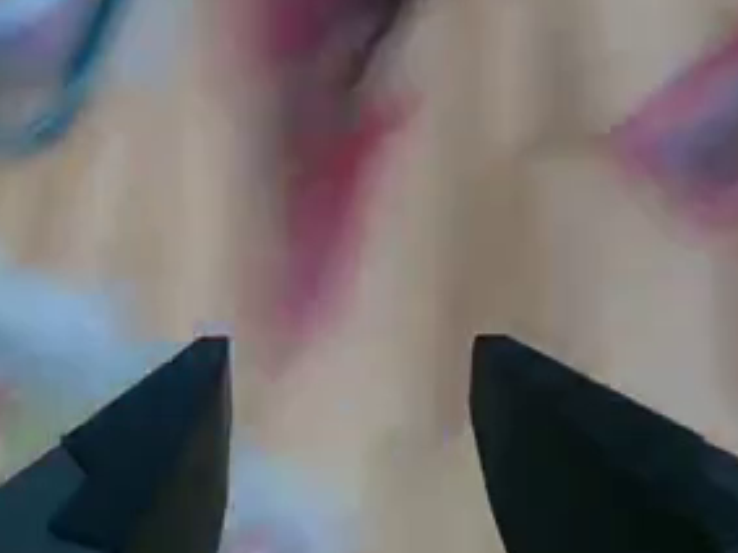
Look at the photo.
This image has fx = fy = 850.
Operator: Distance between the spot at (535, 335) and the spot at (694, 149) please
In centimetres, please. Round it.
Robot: 12 cm
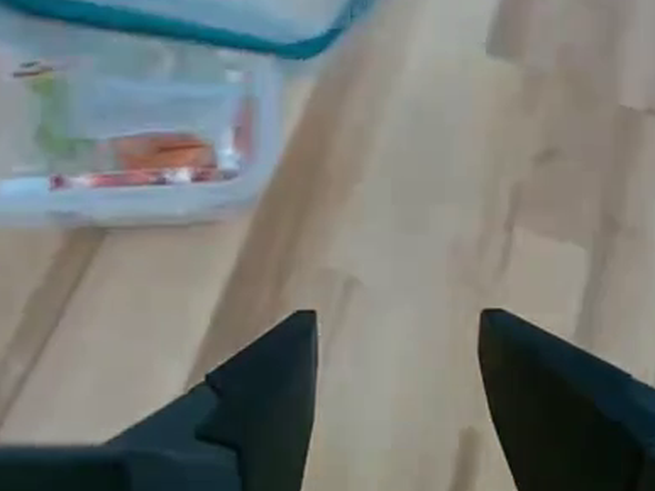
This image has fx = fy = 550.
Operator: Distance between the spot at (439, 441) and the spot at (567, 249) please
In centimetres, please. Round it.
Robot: 13 cm
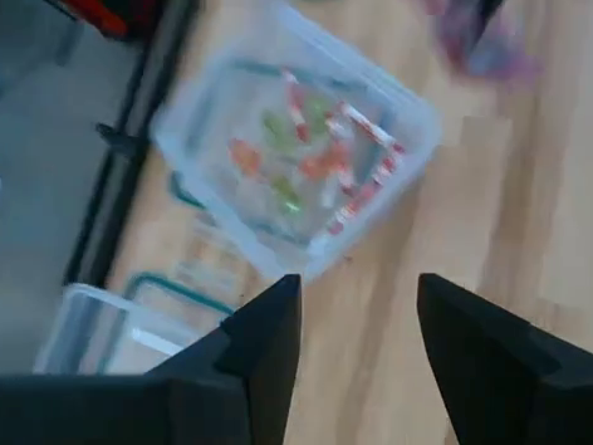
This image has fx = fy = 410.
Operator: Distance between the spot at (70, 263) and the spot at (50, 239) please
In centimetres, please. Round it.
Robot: 17 cm
